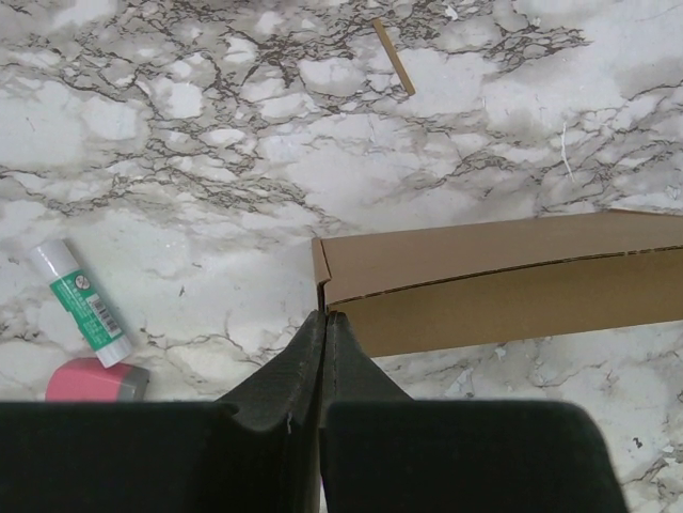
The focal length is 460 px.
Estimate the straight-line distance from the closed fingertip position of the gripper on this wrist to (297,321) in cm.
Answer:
15.8

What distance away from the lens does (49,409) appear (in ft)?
0.112

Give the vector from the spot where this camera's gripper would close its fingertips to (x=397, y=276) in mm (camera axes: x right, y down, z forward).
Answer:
(25, -13, 25)

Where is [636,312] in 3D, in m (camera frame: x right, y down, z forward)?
(0.114, 0.022, 0.175)

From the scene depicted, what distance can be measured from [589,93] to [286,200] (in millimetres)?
208

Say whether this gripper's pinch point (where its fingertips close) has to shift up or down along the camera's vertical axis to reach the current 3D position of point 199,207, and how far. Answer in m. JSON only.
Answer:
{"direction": "up", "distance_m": 0.051}

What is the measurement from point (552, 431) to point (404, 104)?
0.918ft

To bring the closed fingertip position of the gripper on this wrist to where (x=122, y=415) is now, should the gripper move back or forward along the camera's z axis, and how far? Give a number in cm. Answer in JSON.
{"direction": "back", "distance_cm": 11.6}

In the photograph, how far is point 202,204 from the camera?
289mm

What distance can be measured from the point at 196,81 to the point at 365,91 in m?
0.102

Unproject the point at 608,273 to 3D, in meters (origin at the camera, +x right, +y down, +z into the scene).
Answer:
(0.102, 0.006, 0.173)

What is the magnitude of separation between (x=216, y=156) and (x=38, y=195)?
0.358 feet

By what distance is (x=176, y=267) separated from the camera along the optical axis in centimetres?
29.3

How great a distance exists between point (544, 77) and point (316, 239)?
179 mm

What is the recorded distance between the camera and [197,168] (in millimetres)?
286

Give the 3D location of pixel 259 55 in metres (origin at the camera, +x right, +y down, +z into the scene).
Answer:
(-0.049, -0.121, 0.280)

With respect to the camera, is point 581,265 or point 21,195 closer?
point 581,265

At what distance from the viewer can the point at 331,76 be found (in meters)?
0.284

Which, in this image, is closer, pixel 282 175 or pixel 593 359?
pixel 282 175

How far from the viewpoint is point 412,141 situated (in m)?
0.293

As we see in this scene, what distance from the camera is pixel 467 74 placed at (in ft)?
0.950

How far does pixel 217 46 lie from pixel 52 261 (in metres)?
0.159

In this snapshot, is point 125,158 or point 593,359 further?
point 593,359

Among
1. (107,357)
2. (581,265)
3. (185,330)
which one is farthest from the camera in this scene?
(185,330)

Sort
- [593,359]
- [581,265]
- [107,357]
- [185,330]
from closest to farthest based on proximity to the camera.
[581,265] < [107,357] < [185,330] < [593,359]

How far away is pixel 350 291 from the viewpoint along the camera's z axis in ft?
0.530

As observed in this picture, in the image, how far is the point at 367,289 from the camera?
0.528 feet
